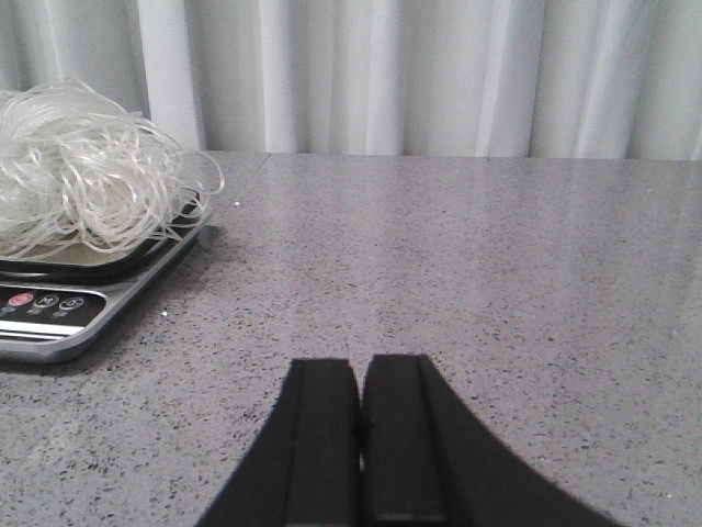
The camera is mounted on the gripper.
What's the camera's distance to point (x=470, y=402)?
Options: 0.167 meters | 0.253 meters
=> 0.253 meters
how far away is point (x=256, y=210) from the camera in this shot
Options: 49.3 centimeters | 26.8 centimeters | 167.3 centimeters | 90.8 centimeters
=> 49.3 centimeters
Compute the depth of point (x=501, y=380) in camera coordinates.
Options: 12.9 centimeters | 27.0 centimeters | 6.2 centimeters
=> 27.0 centimeters
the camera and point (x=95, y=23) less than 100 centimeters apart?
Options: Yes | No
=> Yes
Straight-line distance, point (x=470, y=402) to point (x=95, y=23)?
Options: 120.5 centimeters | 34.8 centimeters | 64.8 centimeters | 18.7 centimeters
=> 64.8 centimeters
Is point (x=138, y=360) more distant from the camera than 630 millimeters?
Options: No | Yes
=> No
